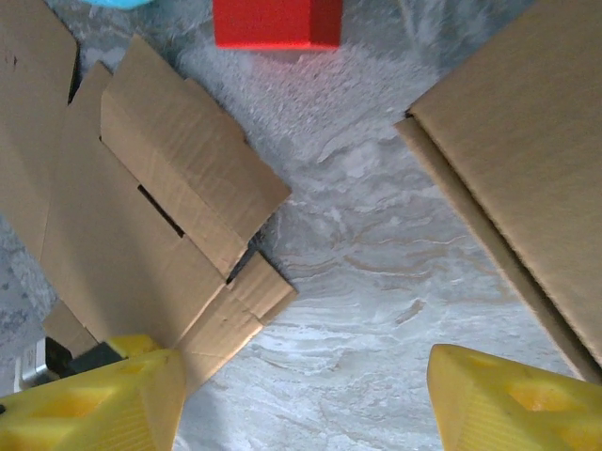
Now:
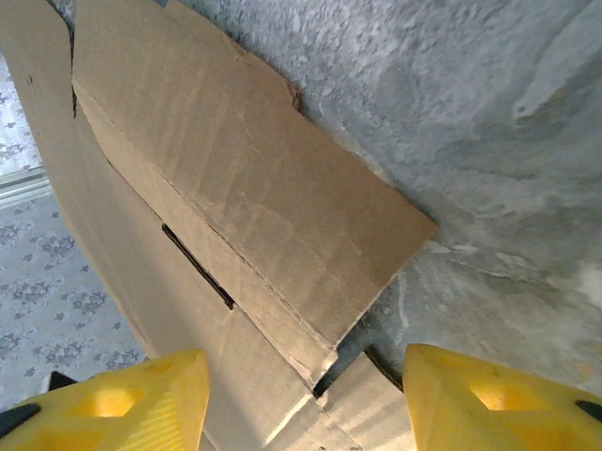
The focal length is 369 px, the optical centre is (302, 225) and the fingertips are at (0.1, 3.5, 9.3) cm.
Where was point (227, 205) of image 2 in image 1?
[202, 176]
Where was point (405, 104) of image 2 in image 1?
[288, 150]
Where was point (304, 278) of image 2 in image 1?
[237, 211]
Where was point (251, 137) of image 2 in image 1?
[221, 148]
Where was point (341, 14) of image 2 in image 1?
[270, 114]
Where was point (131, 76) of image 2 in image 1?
[155, 104]
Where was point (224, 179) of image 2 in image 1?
[203, 164]
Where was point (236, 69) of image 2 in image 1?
[218, 118]
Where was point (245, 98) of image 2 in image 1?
[221, 131]
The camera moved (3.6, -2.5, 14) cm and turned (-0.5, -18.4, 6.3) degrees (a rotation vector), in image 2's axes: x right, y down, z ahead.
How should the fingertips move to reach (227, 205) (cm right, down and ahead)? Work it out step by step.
In image 1: (202, 176)
Lens distortion: small
Without the rotation = (202, 176) rotated by (0.5, 18.4, -6.3) degrees = (318, 179)
Disparity in x = 318 − 227 = 91 px
Pixels from centre = 318 − 302 = 16 px
Depth = (focal length × move right − pixels from centre × move ahead) ÷ disparity = (369 × 3.6 − 16 × 14) ÷ 91 = (1328.4 − 224) ÷ 91 = 1104.4 ÷ 91 = 12.1 cm
Right of the camera = (x − centre x) × depth ÷ focal length = (227 − 302) × 12.1 ÷ 369 = -2.5 cm
Down from the camera = (y − centre y) × depth ÷ focal length = (205 − 225) × 12.1 ÷ 369 = -0.7 cm
Offset = (right, down, depth) − fingertips = (-2.5, -0.7, 12.1) − (0.1, 3.5, 9.3) = (-2.6, -4.2, 2.8) cm
If I closed now, would that point be between the fingertips? no
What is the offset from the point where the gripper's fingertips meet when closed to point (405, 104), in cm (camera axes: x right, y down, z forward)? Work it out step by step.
In image 1: (288, 150)
Lens distortion: small
Without the rotation = (288, 150) rotated by (0.5, 18.4, -6.3) degrees = (400, 139)
Disparity in y = 139 − 104 = 35 px
Pixels from centre = 139 − 225 = -86 px
Depth = (focal length × move down − pixels from centre × move ahead) ÷ disparity = (369 × (-2.5) − (-86) × 14) ÷ 35 = (-922.5 − (-1204)) ÷ 35 = 281.5 ÷ 35 = 8.0 cm
Right of the camera = (x − centre x) × depth ÷ focal length = (405 − 302) × 8.0 ÷ 369 = 2.2 cm
Down from the camera = (y − centre y) × depth ÷ focal length = (104 − 225) × 8.0 ÷ 369 = -2.6 cm
Offset = (right, down, depth) − fingertips = (2.2, -2.6, 8.0) − (0.1, 3.5, 9.3) = (2.1, -6.1, -1.3) cm
If I closed now, would that point be between the fingertips? no
